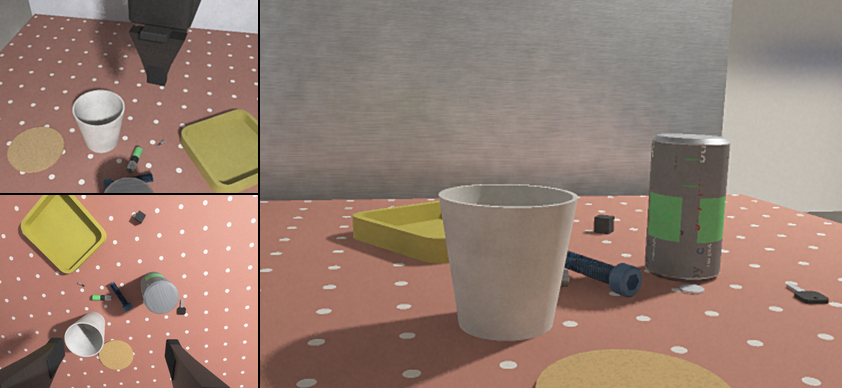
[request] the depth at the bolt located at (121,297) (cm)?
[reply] about 38.4 cm
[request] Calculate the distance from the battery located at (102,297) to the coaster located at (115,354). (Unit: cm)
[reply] about 18.8 cm
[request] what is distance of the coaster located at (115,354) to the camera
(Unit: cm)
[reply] about 45.0 cm
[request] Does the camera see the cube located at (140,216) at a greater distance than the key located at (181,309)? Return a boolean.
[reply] false
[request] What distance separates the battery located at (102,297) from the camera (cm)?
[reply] about 39.1 cm
